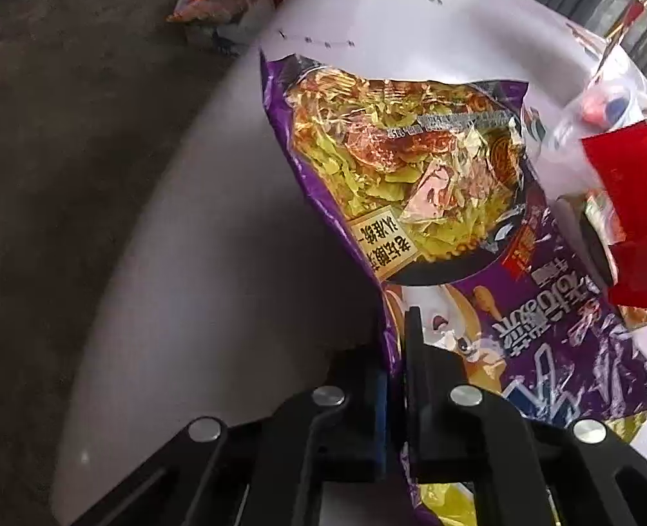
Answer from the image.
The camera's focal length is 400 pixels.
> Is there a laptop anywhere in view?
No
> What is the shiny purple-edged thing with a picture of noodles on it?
A packet of instant noodles
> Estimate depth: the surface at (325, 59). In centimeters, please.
23.0
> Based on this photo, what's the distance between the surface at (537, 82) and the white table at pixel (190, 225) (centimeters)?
32.7
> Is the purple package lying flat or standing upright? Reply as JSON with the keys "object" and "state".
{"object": "purple package", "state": "lying flat"}
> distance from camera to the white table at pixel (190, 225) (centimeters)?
15.5
